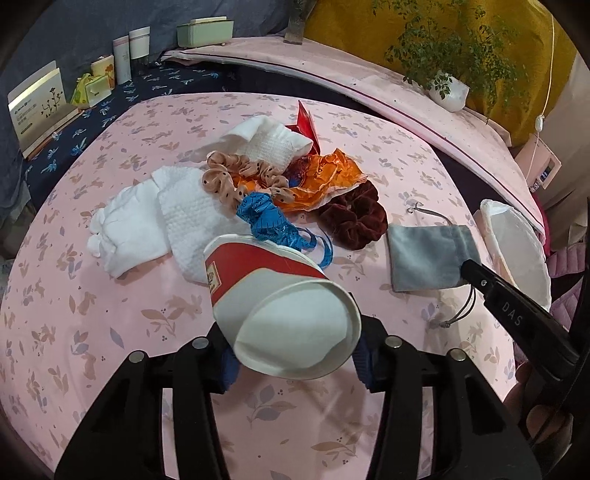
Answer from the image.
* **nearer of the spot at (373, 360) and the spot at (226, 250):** The spot at (373, 360)
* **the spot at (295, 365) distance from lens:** 8.1 centimeters
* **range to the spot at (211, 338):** 8.5 centimeters
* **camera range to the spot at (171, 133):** 27.9 centimeters
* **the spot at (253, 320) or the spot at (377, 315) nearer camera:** The spot at (253, 320)
